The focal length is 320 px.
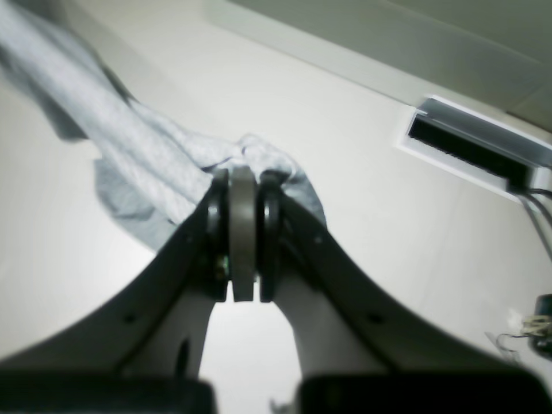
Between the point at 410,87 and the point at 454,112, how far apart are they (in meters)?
0.089

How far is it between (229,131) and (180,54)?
174 millimetres

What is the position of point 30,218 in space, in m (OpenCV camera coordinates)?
(-0.348, 0.016, 0.417)

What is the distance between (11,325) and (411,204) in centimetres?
57.3

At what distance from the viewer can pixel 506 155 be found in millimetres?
527

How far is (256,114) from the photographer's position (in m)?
0.509

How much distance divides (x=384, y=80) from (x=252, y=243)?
1.794 feet

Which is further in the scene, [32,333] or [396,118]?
[396,118]

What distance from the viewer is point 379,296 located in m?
0.067

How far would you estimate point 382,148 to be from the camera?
513mm

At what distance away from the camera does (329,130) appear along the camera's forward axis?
514 mm

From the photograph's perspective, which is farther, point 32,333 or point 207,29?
point 207,29

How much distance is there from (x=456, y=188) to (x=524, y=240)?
0.383 feet

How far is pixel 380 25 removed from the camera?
49.7 centimetres

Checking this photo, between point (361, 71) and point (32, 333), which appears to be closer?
point (32, 333)

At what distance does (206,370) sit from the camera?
1.260ft

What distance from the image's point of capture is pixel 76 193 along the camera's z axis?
43.5 centimetres

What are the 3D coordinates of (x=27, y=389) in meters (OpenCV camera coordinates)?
(-0.030, 0.022, 0.035)

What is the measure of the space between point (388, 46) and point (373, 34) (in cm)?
3.1

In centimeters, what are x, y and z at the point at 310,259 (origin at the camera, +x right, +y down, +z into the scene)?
(0.8, 1.3, 7.6)

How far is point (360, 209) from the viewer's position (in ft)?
1.564
